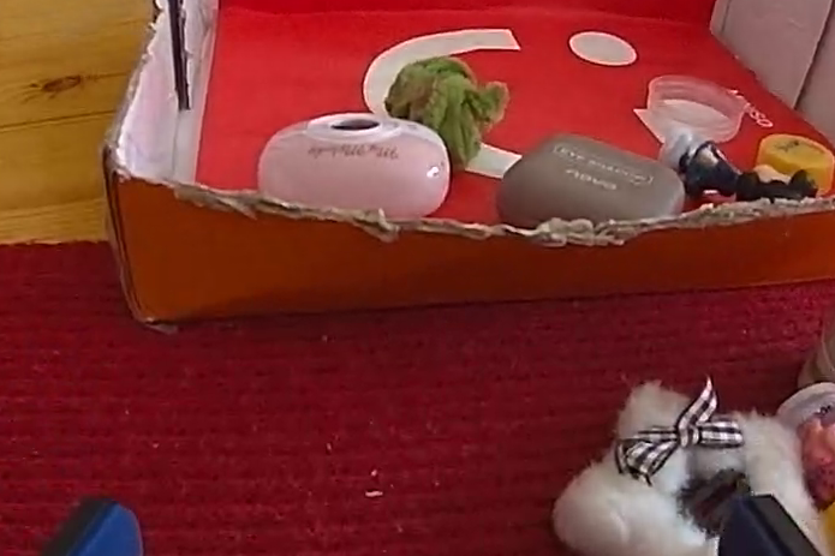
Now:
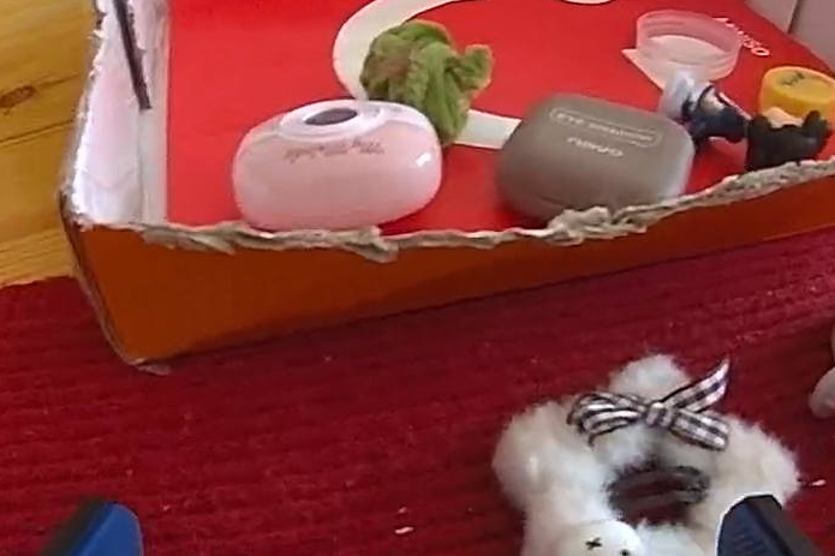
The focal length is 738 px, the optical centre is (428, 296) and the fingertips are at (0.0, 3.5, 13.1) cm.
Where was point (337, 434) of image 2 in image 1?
[323, 402]
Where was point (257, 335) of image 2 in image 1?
[262, 309]
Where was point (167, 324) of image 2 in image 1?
[182, 286]
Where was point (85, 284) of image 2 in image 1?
[113, 237]
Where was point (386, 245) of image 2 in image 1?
[389, 225]
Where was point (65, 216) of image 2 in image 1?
[107, 167]
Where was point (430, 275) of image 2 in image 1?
[425, 264]
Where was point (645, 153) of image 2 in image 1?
[637, 189]
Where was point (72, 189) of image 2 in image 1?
[117, 144]
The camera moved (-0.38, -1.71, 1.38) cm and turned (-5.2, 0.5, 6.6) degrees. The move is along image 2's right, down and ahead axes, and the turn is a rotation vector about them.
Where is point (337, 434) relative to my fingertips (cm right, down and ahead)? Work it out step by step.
In image 1: (323, 402)
Lens distortion: small
Corrected for the turn = (323, 402) rotated by (5.2, -0.5, -6.6) degrees = (326, 346)
Parallax in y = 346 - 434 = -88 px
Pixels from centre = 346 - 296 = 50 px
Depth = (focal length × move down - pixels from centre × move ahead) / parallax = (738 × (-1.71) - 50 × 1.38) / (-88) = (-1261.98 - 69) / (-88) = -1330.98 / (-88) = 15.1 cm
Right of the camera = (x - centre x) × depth / focal length = (337 - 428) × 15.1 / 738 = -1.9 cm
Down from the camera = (y - centre y) × depth / focal length = (434 - 296) × 15.1 / 738 = 2.8 cm
Offset = (right, down, depth) - fingertips = (-1.9, 2.8, 15.1) - (0.0, 3.5, 13.1) = (-1.9, -0.7, 2.0) cm
Between the fingers? no
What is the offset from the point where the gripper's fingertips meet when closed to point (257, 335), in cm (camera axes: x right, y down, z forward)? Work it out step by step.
In image 1: (262, 309)
Lens distortion: small
Corrected for the turn = (262, 309) rotated by (5.2, -0.5, -6.6) degrees = (254, 261)
Parallax in y = 261 - 335 = -74 px
Pixels from centre = 261 - 296 = -35 px
Depth = (focal length × move down - pixels from centre × move ahead) / parallax = (738 × (-1.71) - (-35) × 1.38) / (-74) = (-1261.98 - (-48.3)) / (-74) = -1213.68 / (-74) = 16.4 cm
Right of the camera = (x - centre x) × depth / focal length = (257 - 428) × 16.4 / 738 = -3.8 cm
Down from the camera = (y - centre y) × depth / focal length = (335 - 296) × 16.4 / 738 = 0.9 cm
Offset = (right, down, depth) - fingertips = (-3.8, 0.9, 16.4) - (0.0, 3.5, 13.1) = (-3.8, -2.6, 3.3) cm
Between the fingers? no
